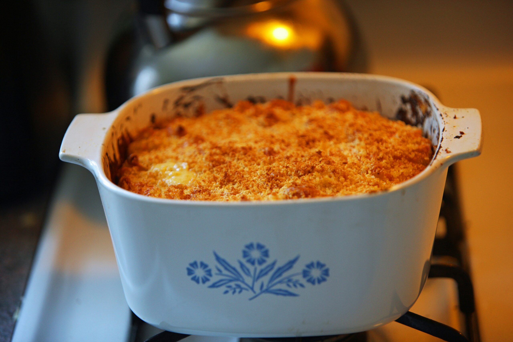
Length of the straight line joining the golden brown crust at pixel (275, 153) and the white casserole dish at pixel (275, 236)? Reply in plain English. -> Looks like 95 mm.
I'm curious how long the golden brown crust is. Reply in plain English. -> 194 mm.
